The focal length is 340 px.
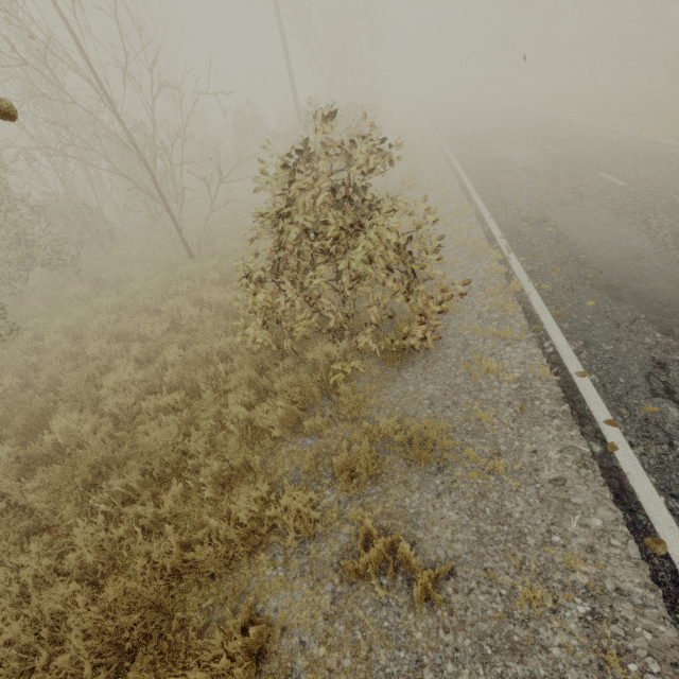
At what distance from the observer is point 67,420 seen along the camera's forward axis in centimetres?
500

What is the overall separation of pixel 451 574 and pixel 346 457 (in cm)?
145

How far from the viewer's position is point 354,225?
409 centimetres

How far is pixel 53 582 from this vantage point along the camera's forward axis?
3428mm

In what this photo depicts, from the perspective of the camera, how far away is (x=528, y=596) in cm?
281

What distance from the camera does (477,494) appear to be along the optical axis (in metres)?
3.55

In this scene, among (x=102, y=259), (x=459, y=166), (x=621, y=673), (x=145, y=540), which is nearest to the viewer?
(x=621, y=673)

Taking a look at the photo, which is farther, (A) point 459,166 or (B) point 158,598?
(A) point 459,166

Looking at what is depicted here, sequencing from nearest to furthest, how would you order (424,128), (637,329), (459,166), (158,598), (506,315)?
(158,598) → (637,329) → (506,315) → (459,166) → (424,128)

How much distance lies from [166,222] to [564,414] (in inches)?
642

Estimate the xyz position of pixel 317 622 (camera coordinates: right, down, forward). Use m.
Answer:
(-0.18, 2.40, 2.88)

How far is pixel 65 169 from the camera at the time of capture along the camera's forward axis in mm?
11250

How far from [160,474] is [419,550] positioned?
3.16m

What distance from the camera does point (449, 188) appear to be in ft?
41.3

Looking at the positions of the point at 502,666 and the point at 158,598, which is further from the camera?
the point at 158,598

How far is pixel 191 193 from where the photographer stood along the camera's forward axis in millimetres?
18188

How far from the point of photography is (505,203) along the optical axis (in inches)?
387

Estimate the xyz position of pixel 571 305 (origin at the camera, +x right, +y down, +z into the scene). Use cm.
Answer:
(379, -56, 555)

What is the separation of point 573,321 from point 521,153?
12209mm

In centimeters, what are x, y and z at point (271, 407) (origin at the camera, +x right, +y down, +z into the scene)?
(-98, 98, 486)

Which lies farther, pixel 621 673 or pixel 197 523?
pixel 197 523

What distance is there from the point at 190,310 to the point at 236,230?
5.54 m
